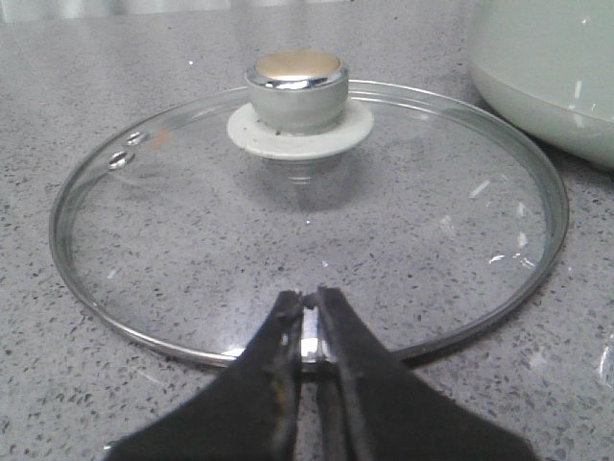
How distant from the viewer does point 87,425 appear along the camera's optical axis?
143 mm

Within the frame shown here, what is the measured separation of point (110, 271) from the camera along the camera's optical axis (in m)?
0.20

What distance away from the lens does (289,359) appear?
81 mm

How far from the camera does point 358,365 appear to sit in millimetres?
77

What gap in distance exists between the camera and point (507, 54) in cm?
24.4

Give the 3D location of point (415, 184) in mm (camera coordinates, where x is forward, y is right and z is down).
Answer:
(243, 56, -14)

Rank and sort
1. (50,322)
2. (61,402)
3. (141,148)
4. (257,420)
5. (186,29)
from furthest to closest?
(186,29), (141,148), (50,322), (61,402), (257,420)

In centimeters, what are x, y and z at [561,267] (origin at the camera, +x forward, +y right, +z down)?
(19.0, 10.1, 2.2)

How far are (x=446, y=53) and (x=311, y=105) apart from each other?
25.7cm

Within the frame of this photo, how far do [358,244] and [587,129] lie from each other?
0.387ft

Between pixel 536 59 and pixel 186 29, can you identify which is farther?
pixel 186 29

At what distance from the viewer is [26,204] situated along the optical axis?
24.5 cm

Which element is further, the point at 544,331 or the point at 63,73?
the point at 63,73

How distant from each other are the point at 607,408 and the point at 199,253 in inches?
6.15

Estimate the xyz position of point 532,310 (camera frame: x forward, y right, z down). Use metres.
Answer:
(0.172, 0.081, 0.036)

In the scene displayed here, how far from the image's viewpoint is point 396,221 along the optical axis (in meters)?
0.22

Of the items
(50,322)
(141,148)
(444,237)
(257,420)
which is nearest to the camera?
(257,420)

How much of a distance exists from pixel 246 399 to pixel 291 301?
40 millimetres

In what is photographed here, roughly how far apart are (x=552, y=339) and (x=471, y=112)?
175 mm

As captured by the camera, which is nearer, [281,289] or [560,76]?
[281,289]

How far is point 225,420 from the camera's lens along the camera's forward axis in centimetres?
6.0

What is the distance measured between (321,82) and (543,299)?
12.3 centimetres

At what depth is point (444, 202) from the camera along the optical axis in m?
0.23
